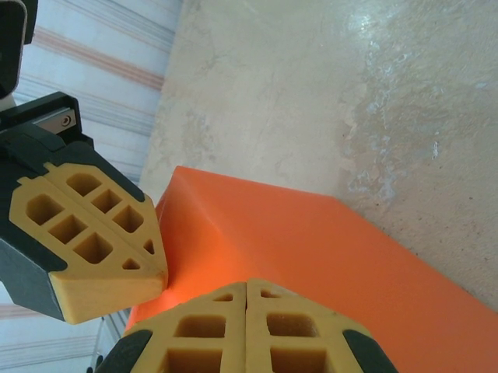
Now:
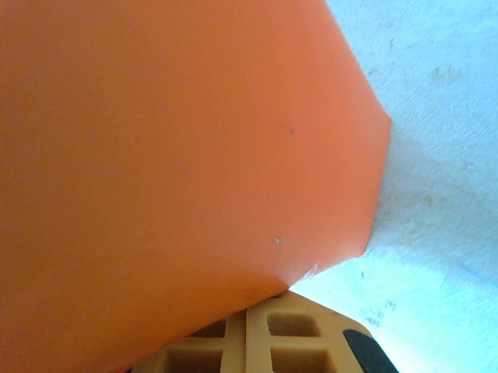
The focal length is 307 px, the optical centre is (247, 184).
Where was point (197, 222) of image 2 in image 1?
out of view
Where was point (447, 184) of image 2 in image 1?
out of view
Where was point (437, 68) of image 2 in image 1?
out of view
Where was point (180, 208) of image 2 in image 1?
out of view
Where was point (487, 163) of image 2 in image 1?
out of view
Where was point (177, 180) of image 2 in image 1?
out of view
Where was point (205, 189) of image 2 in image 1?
out of view
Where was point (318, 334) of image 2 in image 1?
on the gripper
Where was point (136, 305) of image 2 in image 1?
out of view
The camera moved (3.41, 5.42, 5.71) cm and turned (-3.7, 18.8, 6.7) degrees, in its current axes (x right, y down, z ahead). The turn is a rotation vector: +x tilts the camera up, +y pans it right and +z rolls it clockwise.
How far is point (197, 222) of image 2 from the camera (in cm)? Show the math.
In image 1: out of view, so can't triangulate
Depth by eye ≈ 5.1 cm
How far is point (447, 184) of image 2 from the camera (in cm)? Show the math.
In image 1: out of view, so can't triangulate
Depth by eye ≈ 12.9 cm
